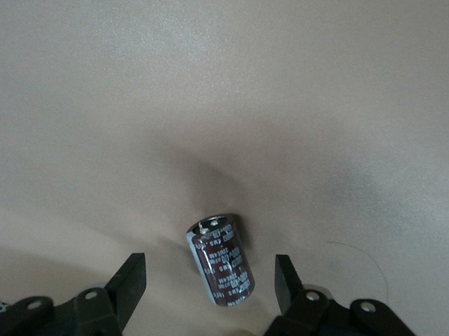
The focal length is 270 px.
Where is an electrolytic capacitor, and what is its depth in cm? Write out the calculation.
Position in the image: (221, 260)
Opposite edges: (207, 218), (234, 305)
Size in pixels = √((234 − 207)² + (305 − 218)²) = 91 px
Real size ≈ 5.2 cm
Distance from the camera = focal length × real size / size in pixels = 270 × 5.2 / 91 = 15.4 cm
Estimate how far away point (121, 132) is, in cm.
16.5
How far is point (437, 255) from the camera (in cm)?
17.5
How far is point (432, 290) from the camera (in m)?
0.18
